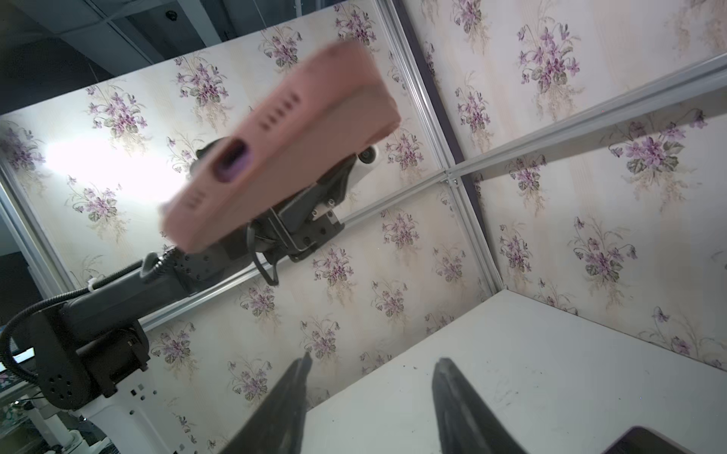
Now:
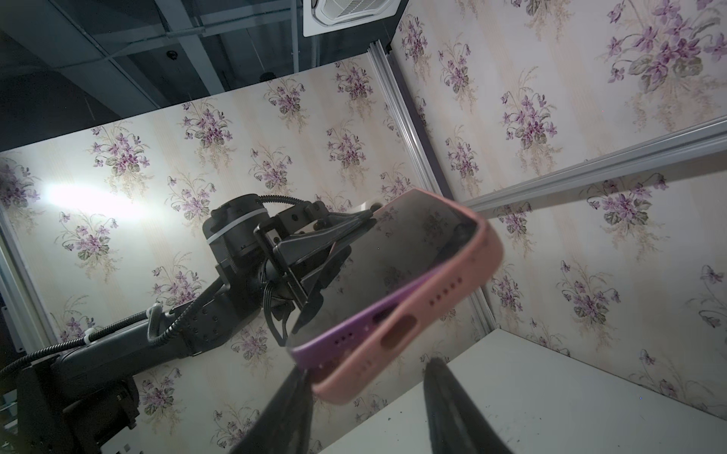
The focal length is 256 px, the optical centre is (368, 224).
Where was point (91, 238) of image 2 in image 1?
[99, 201]
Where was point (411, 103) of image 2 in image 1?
[418, 50]
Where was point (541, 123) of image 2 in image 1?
[562, 59]
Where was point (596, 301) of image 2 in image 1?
[610, 258]
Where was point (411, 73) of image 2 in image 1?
[418, 14]
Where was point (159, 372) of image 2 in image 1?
[174, 325]
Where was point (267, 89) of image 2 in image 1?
[261, 39]
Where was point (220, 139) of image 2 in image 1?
[216, 96]
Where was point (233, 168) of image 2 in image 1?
[231, 127]
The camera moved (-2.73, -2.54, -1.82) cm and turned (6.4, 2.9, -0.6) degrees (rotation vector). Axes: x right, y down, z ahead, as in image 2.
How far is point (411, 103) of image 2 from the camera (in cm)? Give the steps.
Match in image 1: (418, 50)
Lens distortion: small, but non-square pixels can throw off triangulation
Depth ≈ 86.7 cm
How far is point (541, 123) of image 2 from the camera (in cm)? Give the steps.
Match in image 1: (562, 59)
Lens distortion: small, but non-square pixels can throw off triangulation
Depth ≈ 52.3 cm
